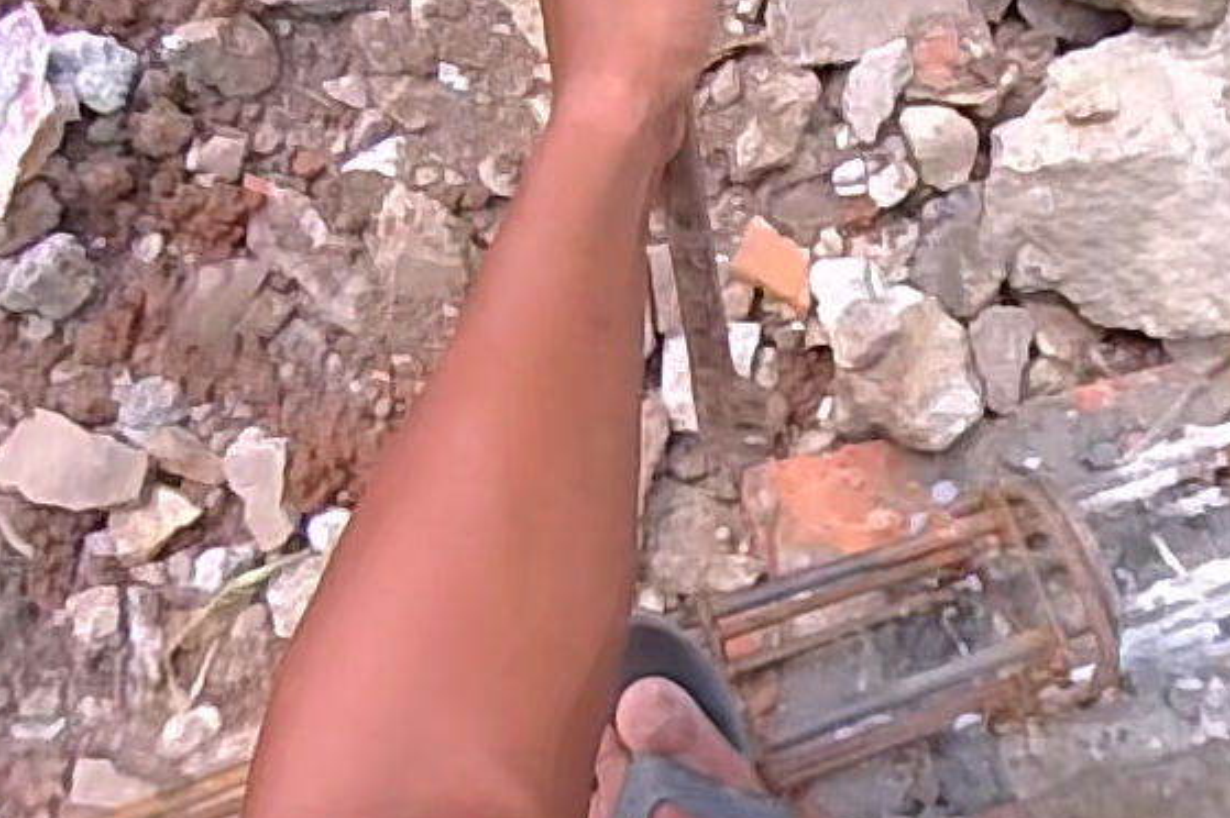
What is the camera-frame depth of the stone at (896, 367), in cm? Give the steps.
Opposite edges: (867, 260), (867, 430)
Real span across the view ≈ 11.4 cm
Span in pixels = 430 − 260 = 170 px
Focal length ≈ 1230 px
Distance from the camera = focal length × real span / span in pixels = 1230 × 11.4 / 170 = 82.5 cm
